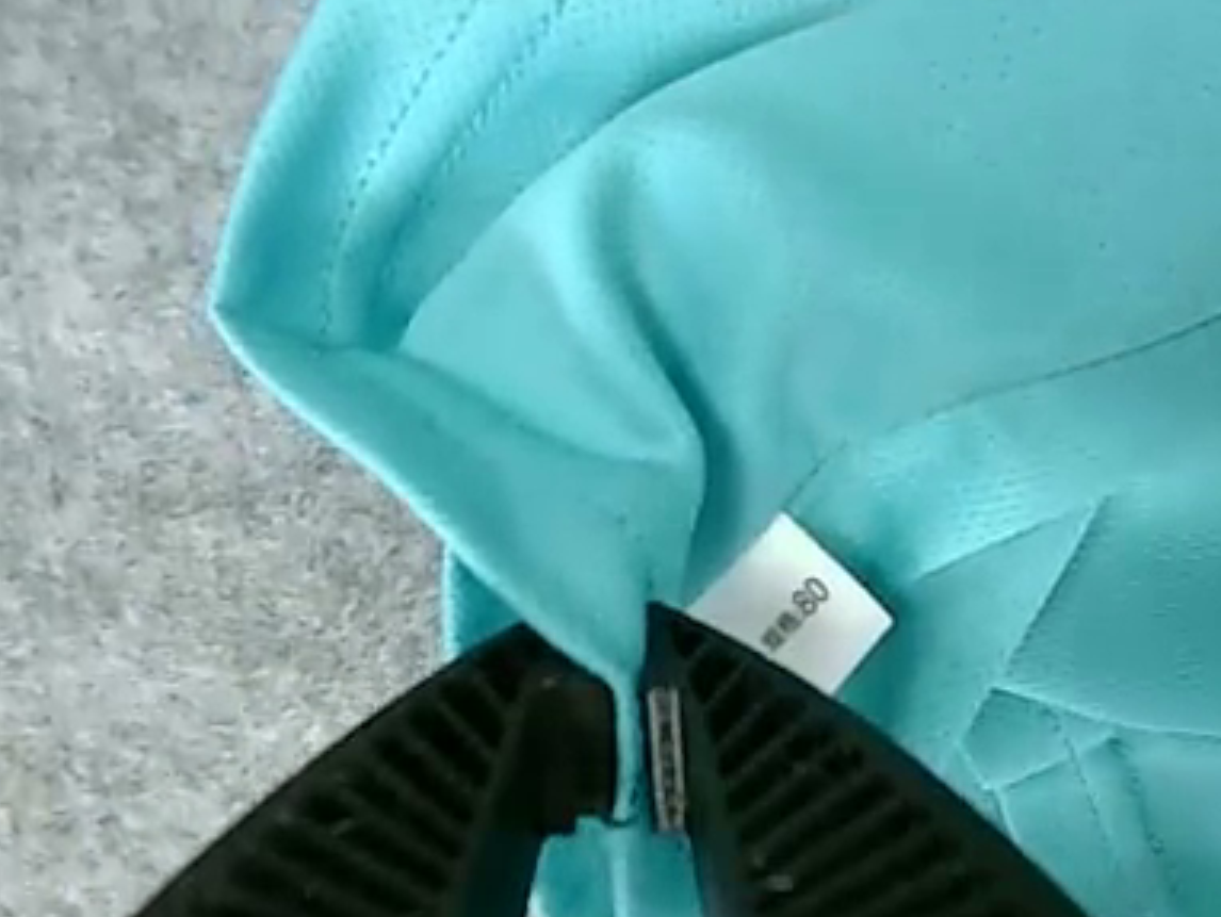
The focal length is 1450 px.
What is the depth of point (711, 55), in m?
0.14
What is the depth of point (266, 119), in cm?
14.4
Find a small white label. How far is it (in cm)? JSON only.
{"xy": [791, 605], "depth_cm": 15.7}
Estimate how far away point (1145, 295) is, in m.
0.15
